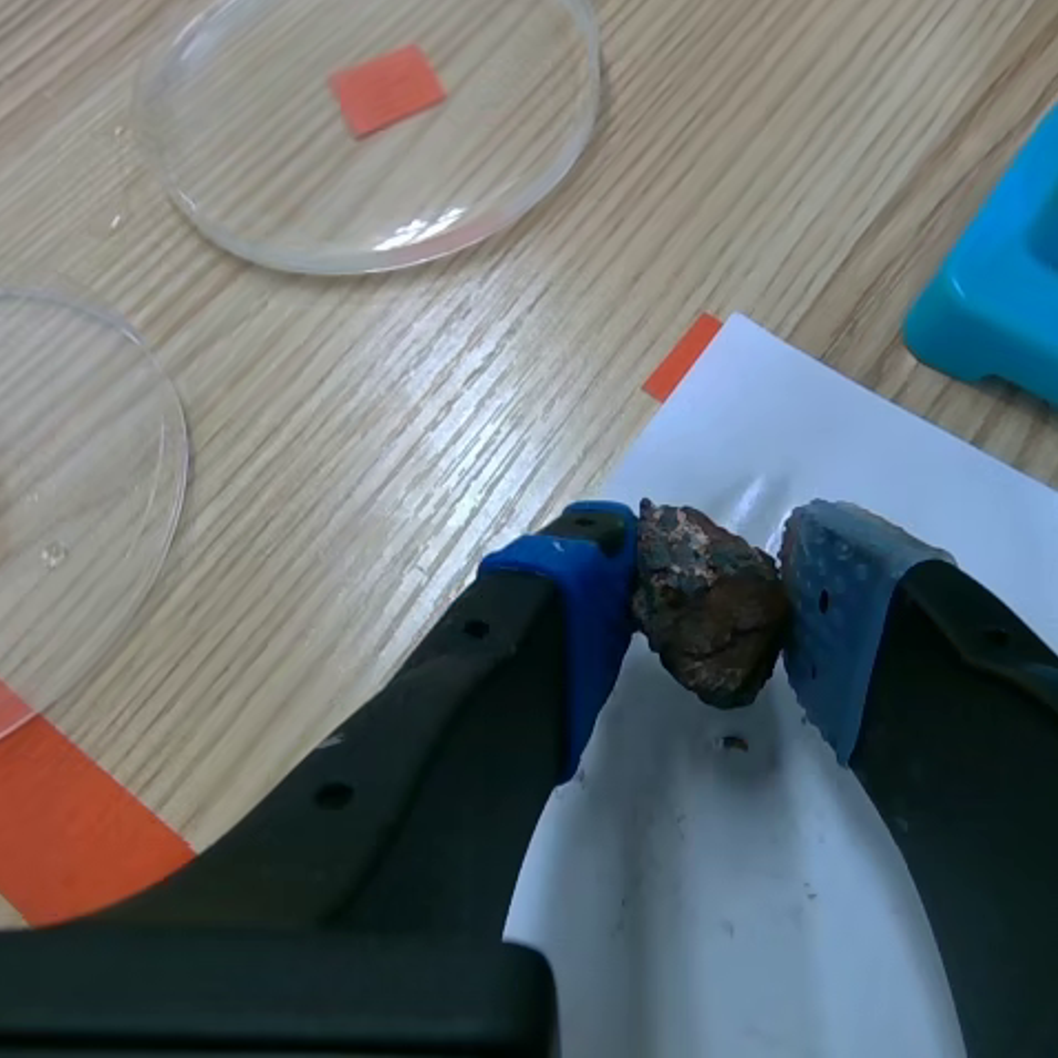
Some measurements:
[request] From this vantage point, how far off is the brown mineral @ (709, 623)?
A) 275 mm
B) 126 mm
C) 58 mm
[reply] B
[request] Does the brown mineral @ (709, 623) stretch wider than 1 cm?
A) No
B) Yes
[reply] B
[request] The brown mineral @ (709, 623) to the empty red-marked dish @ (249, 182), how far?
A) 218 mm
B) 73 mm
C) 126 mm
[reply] C
